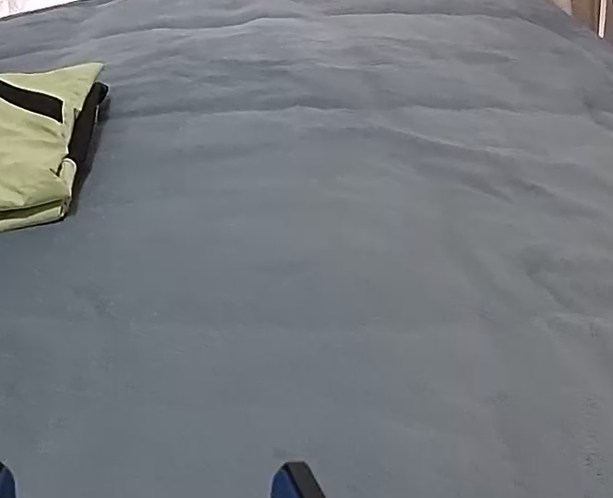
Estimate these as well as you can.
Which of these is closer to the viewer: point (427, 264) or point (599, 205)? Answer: Point (427, 264).
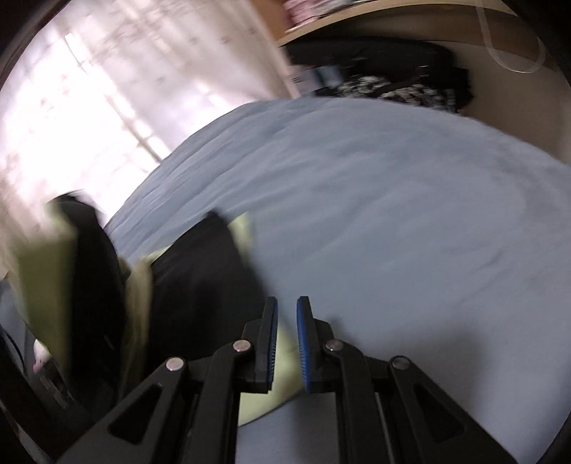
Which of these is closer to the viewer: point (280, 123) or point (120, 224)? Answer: Point (280, 123).
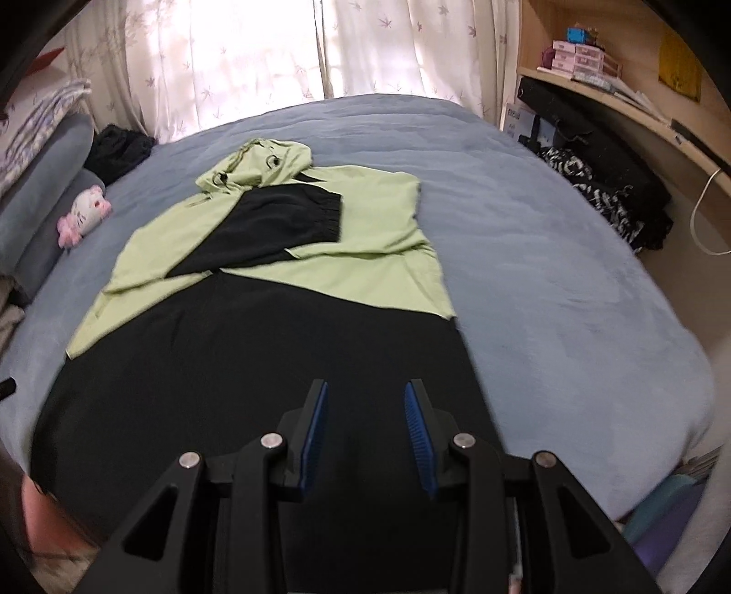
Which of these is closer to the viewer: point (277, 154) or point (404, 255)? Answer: Point (404, 255).
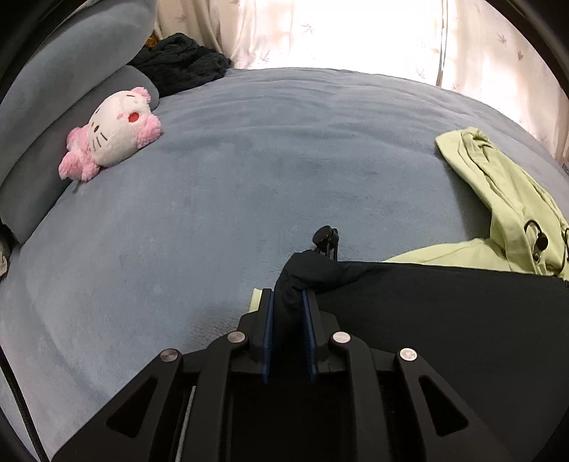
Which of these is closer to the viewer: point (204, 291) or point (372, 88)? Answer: Point (204, 291).
